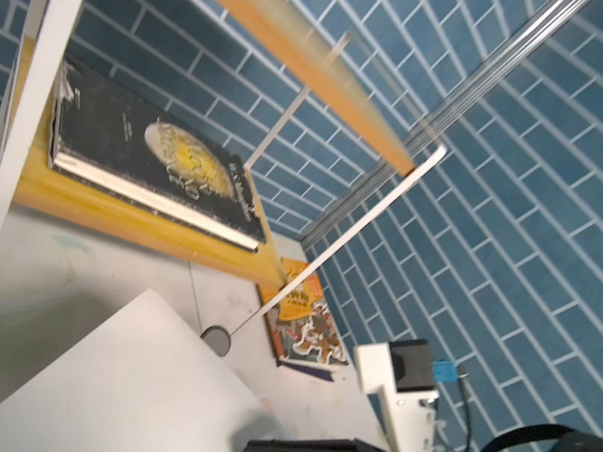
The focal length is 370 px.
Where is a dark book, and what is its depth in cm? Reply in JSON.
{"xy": [123, 149], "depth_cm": 31.4}
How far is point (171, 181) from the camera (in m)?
0.340
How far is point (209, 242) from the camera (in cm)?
36.3
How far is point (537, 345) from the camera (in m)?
0.611
